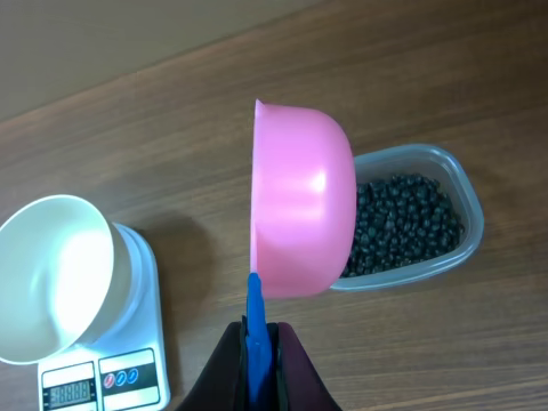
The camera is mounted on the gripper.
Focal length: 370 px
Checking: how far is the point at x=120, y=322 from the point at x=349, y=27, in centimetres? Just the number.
46.7
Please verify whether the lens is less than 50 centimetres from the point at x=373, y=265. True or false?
true
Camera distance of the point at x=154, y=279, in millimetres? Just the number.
417
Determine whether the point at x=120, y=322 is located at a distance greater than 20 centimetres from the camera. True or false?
true
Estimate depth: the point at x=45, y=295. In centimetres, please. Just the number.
41.8
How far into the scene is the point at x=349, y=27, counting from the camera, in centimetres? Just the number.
50.5
